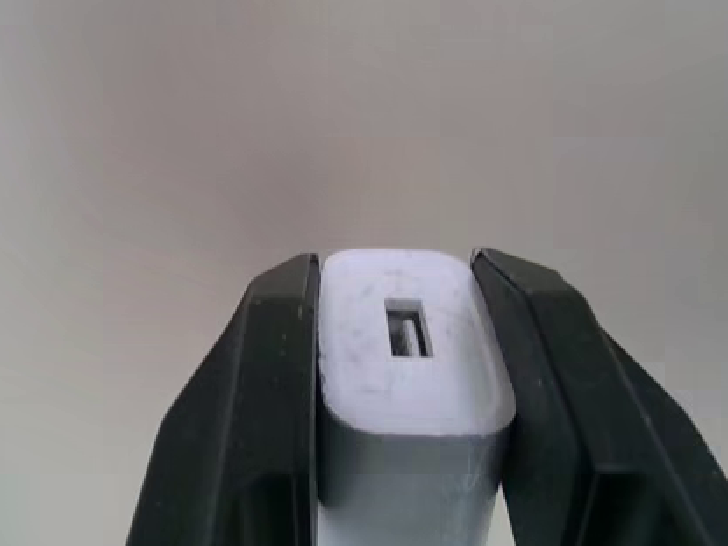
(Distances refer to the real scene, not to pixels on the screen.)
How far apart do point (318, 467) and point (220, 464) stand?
0.018m

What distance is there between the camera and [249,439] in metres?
0.062

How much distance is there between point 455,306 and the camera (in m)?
0.088

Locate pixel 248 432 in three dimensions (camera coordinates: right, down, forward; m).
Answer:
(-0.010, 0.014, 0.063)

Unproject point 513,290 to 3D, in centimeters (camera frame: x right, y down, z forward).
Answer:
(1.7, 0.2, 8.2)

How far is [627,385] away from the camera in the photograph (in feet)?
0.226

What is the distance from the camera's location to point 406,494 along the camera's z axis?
0.253ft

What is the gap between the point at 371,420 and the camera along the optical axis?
0.072 metres

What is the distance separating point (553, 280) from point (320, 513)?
3.8cm

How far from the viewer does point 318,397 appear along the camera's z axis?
0.073 m

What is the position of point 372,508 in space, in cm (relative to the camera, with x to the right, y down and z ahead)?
(0.1, 2.6, 7.8)

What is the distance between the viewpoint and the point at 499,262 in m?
0.091

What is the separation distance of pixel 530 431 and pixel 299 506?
1.00 inches

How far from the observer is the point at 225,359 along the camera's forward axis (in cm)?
7.2

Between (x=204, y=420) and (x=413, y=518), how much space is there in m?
0.029

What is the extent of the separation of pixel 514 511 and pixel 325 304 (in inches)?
1.23

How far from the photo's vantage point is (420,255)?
97mm
